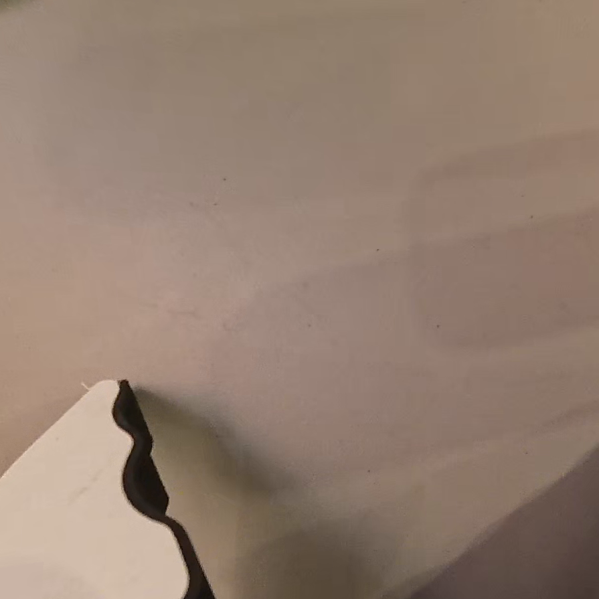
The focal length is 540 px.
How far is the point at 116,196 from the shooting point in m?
0.159

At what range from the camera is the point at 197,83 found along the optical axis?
0.162m

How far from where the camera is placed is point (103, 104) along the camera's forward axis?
16.6cm

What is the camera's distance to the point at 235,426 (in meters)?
0.136

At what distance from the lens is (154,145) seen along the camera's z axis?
16.0cm

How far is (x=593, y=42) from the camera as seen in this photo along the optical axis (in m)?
0.139

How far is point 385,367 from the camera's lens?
13.1 centimetres

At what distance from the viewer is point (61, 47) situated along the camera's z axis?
173mm
